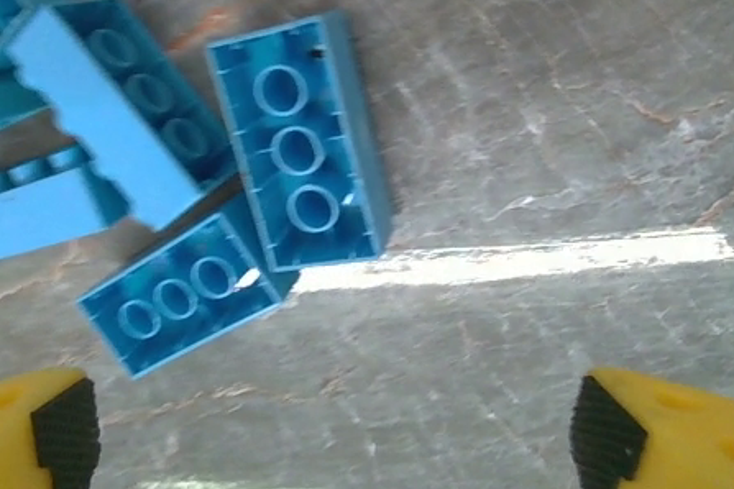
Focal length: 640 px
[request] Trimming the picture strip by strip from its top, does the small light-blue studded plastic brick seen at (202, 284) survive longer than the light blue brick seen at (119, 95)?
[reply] yes
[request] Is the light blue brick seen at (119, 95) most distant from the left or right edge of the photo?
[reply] right
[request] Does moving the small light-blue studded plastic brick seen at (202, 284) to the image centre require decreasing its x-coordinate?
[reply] no
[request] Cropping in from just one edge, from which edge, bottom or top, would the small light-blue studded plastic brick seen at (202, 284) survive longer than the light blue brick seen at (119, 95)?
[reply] top
